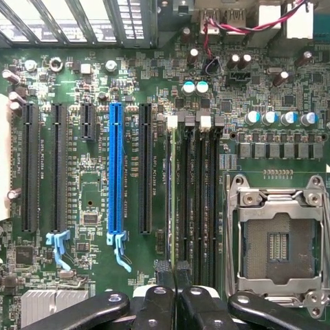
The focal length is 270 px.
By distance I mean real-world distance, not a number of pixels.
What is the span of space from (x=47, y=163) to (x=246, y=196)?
145 mm

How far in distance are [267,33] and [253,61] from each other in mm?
24

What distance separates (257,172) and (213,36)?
0.10 m

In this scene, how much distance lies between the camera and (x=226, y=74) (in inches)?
7.90

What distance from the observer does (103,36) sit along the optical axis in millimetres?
183

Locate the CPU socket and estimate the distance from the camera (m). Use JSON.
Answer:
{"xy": [280, 244], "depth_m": 0.196}

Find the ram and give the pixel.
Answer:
(172, 200)

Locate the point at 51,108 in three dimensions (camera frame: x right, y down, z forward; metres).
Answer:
(-0.080, -0.040, 0.189)

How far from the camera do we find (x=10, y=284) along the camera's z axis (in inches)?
7.55

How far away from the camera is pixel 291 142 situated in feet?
0.66

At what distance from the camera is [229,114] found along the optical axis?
7.87 inches

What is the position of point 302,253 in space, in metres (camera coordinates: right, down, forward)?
(0.100, 0.064, 0.196)

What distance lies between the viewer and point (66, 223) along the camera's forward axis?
19.2cm

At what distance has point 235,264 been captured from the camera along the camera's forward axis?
19.4 cm

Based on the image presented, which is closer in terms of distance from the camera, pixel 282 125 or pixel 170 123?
pixel 170 123

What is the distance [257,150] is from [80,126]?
0.417 ft

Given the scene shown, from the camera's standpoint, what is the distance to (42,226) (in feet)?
0.64
